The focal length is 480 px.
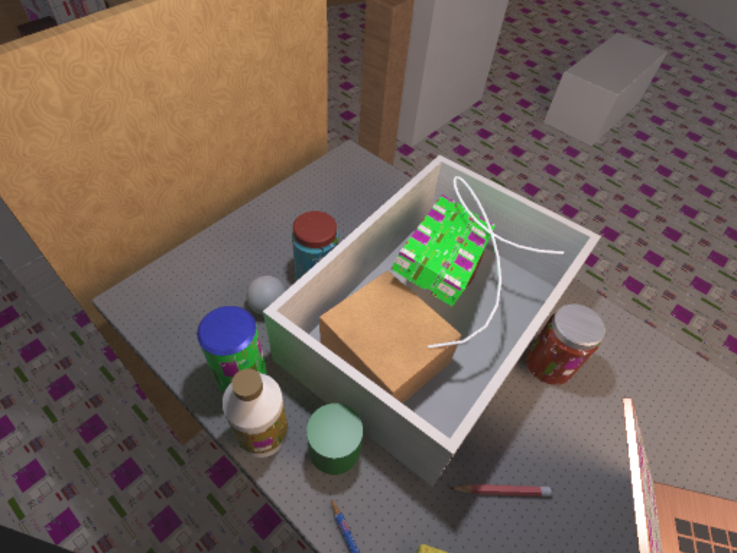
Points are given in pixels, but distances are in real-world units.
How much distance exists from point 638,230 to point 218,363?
1898 millimetres

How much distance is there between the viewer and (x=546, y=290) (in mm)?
753

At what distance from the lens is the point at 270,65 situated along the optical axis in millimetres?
802

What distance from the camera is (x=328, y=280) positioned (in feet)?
2.09

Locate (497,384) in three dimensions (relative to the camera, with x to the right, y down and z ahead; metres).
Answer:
(0.138, 0.117, 0.519)

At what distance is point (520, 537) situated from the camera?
537 millimetres

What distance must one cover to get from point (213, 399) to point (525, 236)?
1.643 feet

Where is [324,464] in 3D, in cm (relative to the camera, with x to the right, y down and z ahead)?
(-5.0, 21.3, 53.7)

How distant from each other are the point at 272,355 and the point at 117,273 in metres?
0.35

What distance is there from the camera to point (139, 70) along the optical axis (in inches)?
25.04

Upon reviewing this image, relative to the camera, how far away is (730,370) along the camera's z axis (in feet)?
5.19

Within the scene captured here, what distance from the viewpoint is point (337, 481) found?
1.837ft

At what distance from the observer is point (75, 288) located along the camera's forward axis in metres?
0.75

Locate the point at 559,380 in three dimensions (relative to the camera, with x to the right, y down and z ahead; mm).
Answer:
(251, 138, 640)

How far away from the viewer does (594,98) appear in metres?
2.14
